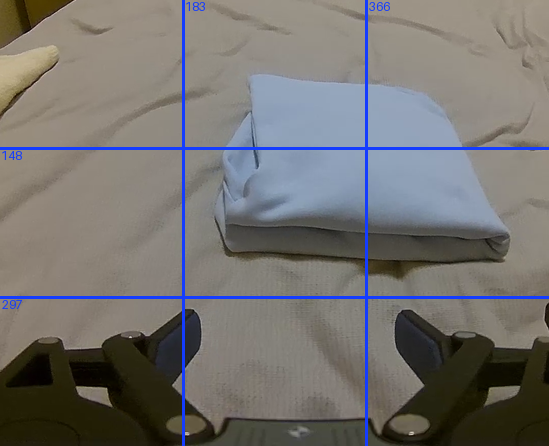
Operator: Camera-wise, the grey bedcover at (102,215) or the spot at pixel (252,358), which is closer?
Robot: spot at pixel (252,358)
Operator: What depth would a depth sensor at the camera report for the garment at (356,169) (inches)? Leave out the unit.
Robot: 11.7
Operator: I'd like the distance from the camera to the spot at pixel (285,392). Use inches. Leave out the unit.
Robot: 8.6
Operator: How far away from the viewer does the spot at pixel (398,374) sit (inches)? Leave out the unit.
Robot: 8.7
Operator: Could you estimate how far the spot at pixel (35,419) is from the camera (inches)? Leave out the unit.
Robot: 2.1
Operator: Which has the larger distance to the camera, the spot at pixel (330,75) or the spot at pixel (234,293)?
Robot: spot at pixel (330,75)
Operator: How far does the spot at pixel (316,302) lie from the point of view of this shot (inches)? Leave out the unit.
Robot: 10.2
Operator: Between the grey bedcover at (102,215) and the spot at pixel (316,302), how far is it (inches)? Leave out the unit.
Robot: 8.4
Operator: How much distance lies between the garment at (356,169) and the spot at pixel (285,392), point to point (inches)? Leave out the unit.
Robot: 7.0
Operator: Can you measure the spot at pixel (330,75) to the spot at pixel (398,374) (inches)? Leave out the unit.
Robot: 16.7
